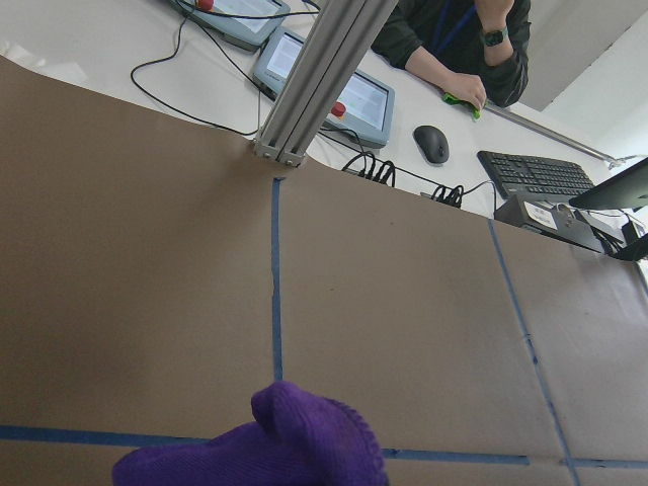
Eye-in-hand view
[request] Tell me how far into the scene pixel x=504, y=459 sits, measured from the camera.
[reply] Around 55.6cm
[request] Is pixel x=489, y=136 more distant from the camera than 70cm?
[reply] Yes
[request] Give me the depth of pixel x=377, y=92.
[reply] Around 104.4cm
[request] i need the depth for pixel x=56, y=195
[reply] Around 47.9cm
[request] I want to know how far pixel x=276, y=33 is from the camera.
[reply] Around 98.4cm
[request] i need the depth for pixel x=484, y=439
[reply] Around 55.8cm
